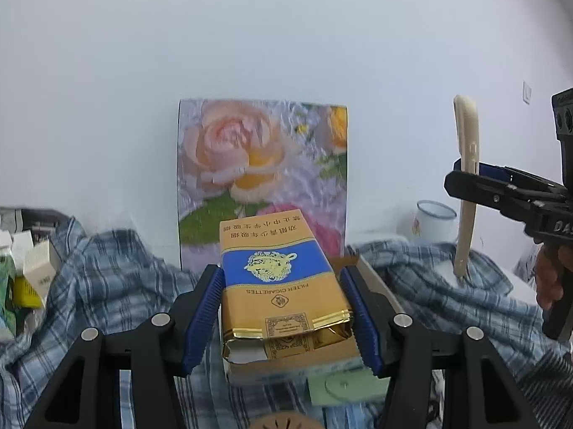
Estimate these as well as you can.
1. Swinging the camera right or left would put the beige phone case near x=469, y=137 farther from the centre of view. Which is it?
left
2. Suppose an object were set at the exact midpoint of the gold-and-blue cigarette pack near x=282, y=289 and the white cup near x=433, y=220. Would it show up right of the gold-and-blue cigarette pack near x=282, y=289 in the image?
yes
